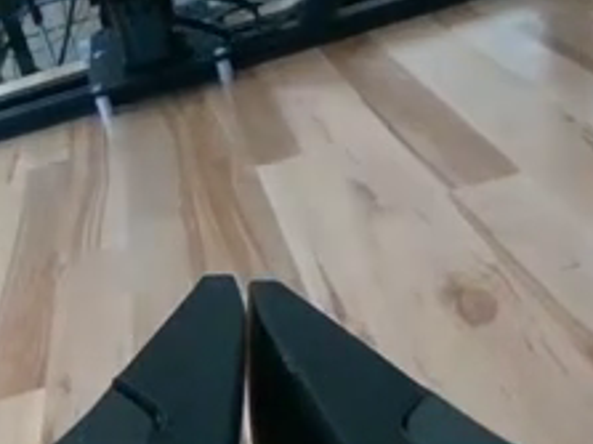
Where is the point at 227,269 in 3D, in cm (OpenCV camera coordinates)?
(-3.8, 2.5, 46.2)

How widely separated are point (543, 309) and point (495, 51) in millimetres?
307

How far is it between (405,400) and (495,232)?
375mm

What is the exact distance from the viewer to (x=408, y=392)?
0.077m

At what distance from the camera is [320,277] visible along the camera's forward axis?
0.436 m

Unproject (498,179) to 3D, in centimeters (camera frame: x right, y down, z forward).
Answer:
(10.6, -2.3, 48.4)

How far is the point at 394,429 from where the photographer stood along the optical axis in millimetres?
70

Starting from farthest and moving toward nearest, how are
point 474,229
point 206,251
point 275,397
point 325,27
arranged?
point 325,27 > point 206,251 > point 474,229 > point 275,397

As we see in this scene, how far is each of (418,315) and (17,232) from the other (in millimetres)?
292

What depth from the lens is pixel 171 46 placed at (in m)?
0.732

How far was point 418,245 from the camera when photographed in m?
0.442

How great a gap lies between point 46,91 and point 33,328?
376 mm

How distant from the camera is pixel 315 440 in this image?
7.4 centimetres

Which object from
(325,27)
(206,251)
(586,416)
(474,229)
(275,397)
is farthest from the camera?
(325,27)

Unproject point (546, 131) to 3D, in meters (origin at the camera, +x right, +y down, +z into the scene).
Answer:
(0.140, -0.052, 0.517)

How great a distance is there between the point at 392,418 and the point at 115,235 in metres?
0.467

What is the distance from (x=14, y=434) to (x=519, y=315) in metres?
0.225

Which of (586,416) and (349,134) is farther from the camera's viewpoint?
(349,134)

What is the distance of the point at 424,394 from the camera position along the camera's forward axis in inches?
3.03

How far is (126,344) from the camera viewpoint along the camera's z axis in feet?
1.377

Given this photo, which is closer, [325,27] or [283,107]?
[283,107]

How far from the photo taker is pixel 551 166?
0.482 m

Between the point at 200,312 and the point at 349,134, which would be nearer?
the point at 200,312
